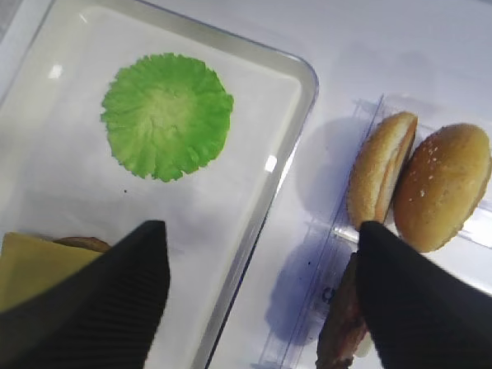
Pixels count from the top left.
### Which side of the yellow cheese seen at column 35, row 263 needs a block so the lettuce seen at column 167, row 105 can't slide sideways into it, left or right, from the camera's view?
right

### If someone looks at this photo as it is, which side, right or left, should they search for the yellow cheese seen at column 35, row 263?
left

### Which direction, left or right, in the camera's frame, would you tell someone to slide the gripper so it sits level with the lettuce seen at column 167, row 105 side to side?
left

